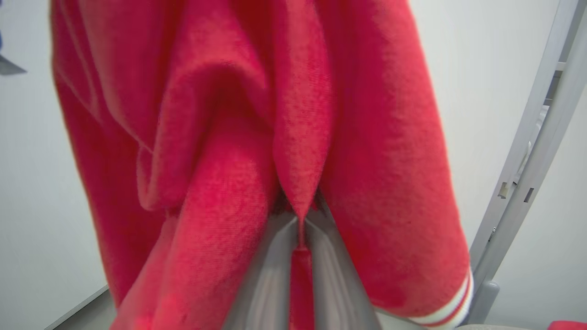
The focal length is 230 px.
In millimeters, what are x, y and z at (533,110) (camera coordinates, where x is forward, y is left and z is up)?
(437, -495, 110)

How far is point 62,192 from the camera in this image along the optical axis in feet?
1.64

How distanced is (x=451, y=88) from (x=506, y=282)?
0.51 meters

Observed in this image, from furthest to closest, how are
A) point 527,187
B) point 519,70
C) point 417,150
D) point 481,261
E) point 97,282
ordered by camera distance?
point 97,282, point 481,261, point 527,187, point 519,70, point 417,150

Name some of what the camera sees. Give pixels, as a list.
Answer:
- shirt [220,137]

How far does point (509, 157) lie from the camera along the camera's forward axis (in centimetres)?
47.3

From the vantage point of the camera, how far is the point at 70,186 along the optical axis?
51.4 cm

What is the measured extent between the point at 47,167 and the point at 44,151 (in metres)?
0.04

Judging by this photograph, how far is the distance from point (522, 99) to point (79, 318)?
1.24 metres

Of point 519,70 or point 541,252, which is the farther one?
point 541,252

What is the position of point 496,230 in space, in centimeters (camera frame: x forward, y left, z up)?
(52.0, -48.9, -16.1)

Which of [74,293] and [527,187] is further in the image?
[74,293]

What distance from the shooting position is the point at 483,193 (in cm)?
50.7

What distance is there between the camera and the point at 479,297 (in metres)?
0.56

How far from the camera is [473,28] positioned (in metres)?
0.43

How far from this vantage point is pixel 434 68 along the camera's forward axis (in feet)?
1.54

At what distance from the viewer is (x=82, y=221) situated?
552 mm

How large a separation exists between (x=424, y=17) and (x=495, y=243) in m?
0.55
